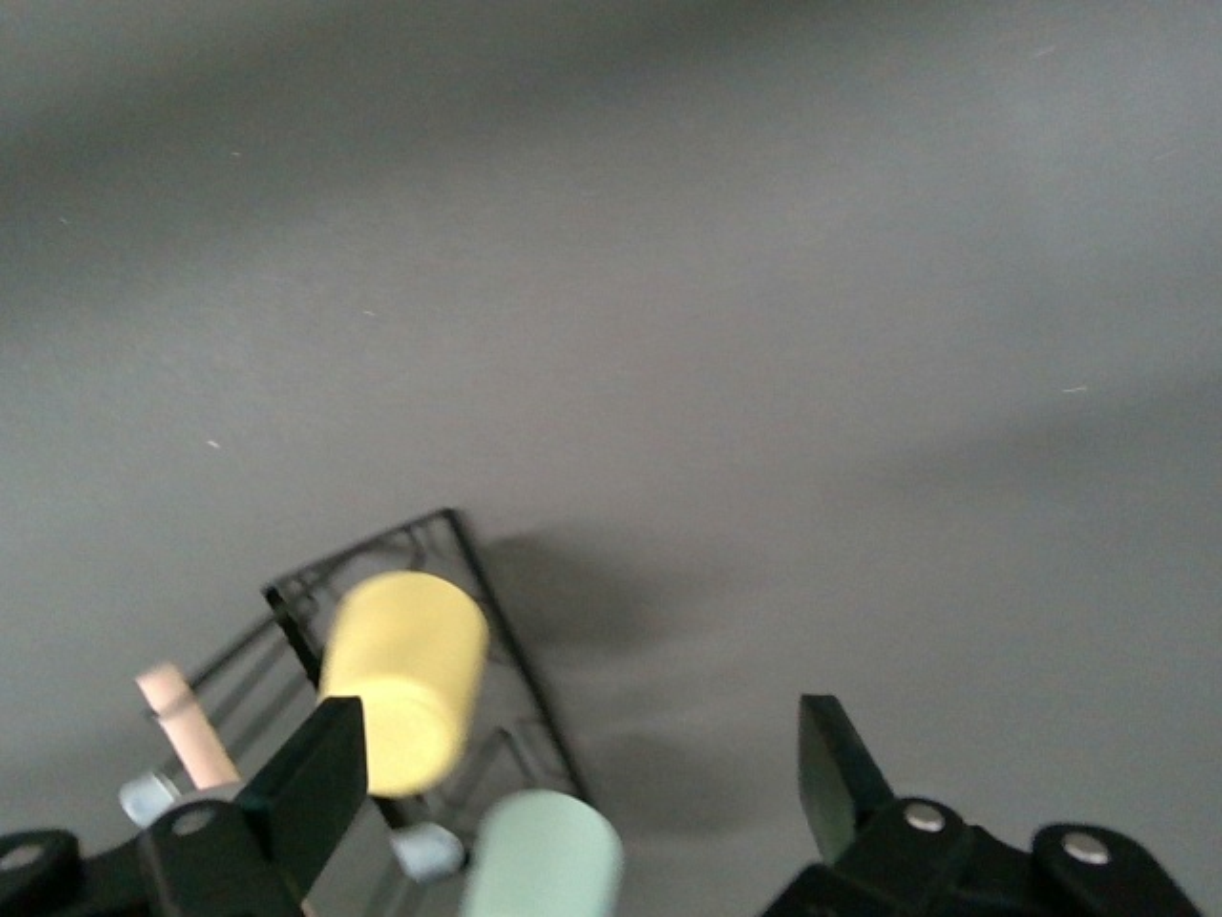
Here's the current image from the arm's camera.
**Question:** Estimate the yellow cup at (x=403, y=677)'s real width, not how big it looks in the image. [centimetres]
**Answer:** 6.8

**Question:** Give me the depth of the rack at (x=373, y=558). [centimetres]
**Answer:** 45.2

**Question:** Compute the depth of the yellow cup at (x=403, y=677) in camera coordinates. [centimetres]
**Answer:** 30.3

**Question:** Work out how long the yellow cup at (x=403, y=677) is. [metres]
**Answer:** 0.103

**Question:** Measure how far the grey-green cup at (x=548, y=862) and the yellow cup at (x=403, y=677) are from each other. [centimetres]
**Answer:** 12.6

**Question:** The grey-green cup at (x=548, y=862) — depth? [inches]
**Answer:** 13.8

